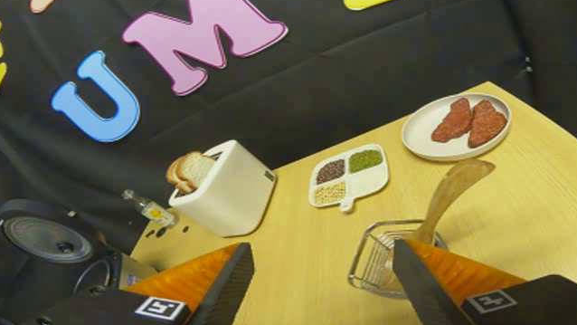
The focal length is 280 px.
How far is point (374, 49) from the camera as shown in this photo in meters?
0.556

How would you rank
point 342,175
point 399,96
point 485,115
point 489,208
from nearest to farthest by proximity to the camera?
1. point 489,208
2. point 485,115
3. point 342,175
4. point 399,96

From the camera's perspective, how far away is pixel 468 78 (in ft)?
1.870

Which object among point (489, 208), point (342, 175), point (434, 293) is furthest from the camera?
point (342, 175)

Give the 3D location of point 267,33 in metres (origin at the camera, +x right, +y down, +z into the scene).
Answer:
(-0.055, -0.324, 0.549)

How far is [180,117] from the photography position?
2.325 feet

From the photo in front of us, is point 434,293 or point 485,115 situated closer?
point 434,293

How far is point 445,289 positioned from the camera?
0.082m

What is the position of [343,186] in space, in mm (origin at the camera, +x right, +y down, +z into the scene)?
(93, 48, 466)

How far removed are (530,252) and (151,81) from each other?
85.3cm

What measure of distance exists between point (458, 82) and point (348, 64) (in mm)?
303

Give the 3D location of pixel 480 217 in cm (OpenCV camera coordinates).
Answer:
(23.1, 8.0, 26.4)

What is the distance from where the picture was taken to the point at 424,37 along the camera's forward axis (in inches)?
20.46

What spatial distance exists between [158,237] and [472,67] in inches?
43.13

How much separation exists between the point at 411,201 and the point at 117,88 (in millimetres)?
802

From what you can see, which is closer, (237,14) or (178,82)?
(237,14)

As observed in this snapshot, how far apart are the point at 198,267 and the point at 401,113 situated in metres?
0.669

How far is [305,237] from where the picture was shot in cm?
43.9

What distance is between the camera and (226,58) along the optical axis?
593 millimetres

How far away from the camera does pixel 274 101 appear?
66.7 cm

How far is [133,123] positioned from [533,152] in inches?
37.58

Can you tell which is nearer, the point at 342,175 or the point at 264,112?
the point at 342,175

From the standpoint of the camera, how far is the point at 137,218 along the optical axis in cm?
95.9
